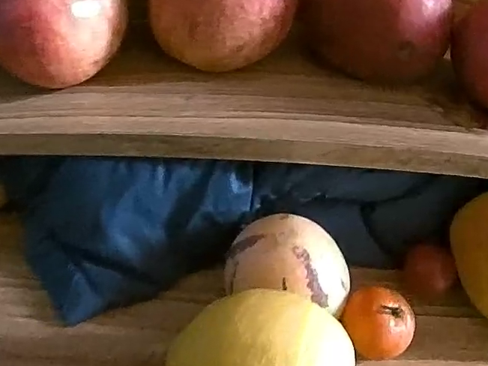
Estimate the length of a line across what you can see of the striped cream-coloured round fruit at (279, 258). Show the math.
True size ~ 4.8 cm
Edge pixels: (230, 248), (349, 273)
Apparent size = sqrt((349 - 230)**2 + (273 - 248)**2) = 122 px
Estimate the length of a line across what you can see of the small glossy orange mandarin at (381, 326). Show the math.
True size ~ 3.2 cm
Edge pixels: (362, 286), (397, 358)
Apparent size = sqrt((397 - 362)**2 + (358 - 286)**2) = 80 px
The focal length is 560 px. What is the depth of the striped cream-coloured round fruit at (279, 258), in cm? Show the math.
Depth = focal length * true size / apparent size = 560 * 4.8 / 122 = 22.0 cm
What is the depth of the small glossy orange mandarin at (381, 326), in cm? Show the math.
Depth = focal length * true size / apparent size = 560 * 3.2 / 80 = 22.4 cm
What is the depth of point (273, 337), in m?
0.170
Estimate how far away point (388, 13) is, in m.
0.207
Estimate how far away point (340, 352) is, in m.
0.172
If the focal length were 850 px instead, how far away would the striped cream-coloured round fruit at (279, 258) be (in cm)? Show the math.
Depth = focal length * true size / apparent size = 850 * 4.8 / 122 = 33.4 cm
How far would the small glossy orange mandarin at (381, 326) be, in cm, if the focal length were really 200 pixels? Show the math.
Depth = focal length * true size / apparent size = 200 * 3.2 / 80 = 8.0 cm
